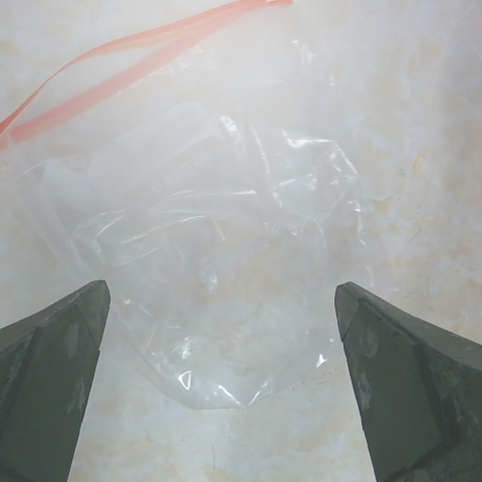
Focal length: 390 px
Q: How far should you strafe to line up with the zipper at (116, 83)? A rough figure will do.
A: 0.08 m left or so.
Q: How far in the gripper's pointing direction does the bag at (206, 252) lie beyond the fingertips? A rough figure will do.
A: Approx. 0.11 m.
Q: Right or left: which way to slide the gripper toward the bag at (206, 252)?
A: Left, as far as I can tell.
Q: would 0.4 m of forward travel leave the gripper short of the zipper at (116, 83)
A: No
